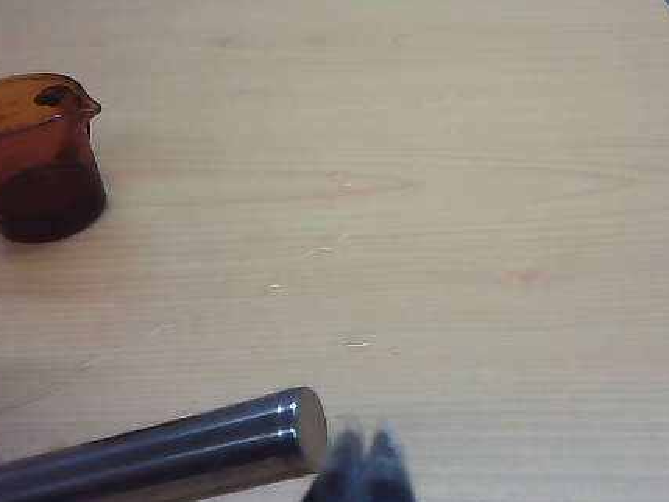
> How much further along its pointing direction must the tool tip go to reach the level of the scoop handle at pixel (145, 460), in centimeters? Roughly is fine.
4cm.
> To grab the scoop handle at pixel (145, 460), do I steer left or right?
Left.
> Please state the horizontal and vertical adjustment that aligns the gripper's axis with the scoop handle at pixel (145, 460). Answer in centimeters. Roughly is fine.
6cm left / 6cm down.
